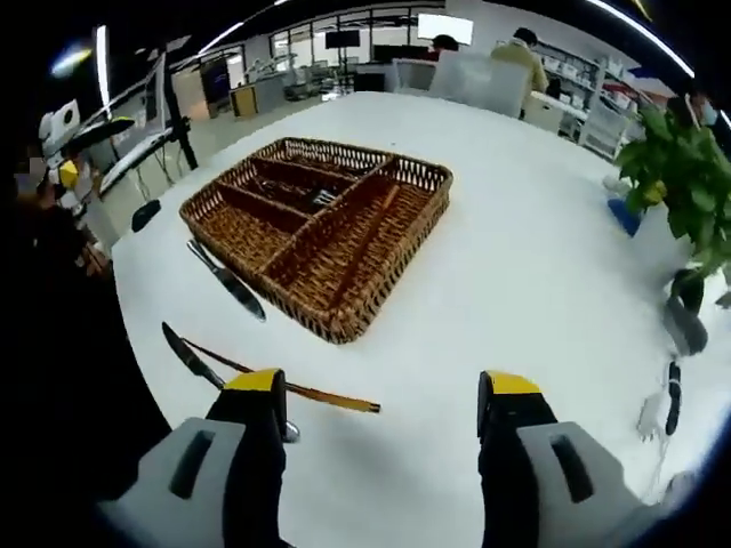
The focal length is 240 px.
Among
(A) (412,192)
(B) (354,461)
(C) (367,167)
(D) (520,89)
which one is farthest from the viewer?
(D) (520,89)

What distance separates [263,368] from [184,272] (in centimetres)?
20.6

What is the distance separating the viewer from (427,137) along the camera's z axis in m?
0.50

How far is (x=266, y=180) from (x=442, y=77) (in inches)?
39.97

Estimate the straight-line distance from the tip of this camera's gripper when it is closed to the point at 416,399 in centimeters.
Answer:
7.0

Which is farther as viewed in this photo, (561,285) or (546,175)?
(546,175)

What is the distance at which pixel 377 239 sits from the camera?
0.917 ft

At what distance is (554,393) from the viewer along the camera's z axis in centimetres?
15.7

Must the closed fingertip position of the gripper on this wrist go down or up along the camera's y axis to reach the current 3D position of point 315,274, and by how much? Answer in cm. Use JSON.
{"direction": "up", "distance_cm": 4.6}

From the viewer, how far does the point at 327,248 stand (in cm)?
27.0

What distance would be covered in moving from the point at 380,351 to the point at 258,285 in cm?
13.2

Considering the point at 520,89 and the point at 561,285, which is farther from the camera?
the point at 520,89

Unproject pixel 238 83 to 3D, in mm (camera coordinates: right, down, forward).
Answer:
(-3478, -4464, 3842)

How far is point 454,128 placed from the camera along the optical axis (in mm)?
554

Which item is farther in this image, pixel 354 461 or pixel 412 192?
pixel 412 192

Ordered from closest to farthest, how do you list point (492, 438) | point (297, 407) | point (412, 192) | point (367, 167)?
1. point (492, 438)
2. point (297, 407)
3. point (412, 192)
4. point (367, 167)

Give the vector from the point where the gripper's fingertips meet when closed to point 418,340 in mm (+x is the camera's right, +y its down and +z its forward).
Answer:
(23, 11, 77)

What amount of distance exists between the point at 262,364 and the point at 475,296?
0.22 m

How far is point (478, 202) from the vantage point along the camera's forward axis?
332mm

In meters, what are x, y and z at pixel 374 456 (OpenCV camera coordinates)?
(-0.005, 0.146, 0.142)

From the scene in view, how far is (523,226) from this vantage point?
0.30 meters

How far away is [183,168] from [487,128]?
13.361ft

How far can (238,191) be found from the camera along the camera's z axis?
29.9cm

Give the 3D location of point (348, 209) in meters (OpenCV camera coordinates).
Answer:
(-0.037, -0.068, 0.284)

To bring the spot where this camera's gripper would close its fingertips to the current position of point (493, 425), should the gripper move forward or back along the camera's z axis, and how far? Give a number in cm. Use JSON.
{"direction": "back", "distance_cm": 6.1}

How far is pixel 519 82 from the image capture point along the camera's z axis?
0.67 m

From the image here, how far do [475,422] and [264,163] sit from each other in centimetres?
46.3
